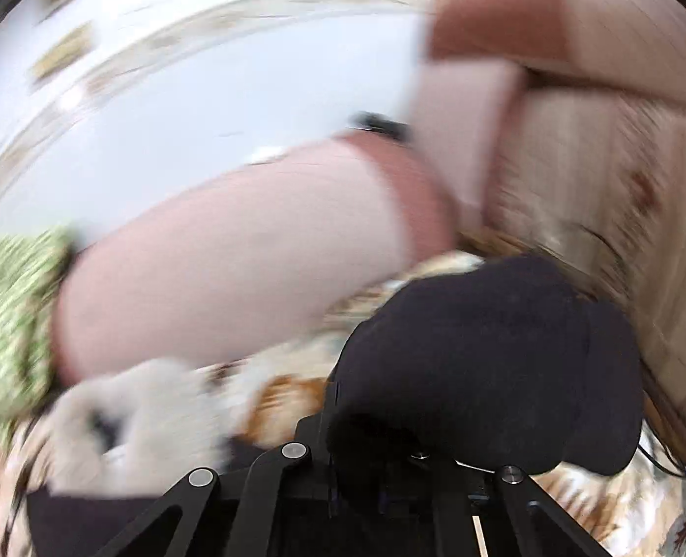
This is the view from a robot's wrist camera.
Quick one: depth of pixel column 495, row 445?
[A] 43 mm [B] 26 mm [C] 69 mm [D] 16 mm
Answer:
C
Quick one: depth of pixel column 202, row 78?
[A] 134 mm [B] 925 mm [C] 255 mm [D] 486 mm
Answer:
D
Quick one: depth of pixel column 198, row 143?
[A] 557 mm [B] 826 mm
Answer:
A
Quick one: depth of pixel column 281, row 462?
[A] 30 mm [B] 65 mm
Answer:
B
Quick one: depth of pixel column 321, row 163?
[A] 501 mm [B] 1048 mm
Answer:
A
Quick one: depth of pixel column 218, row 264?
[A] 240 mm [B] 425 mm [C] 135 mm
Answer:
B
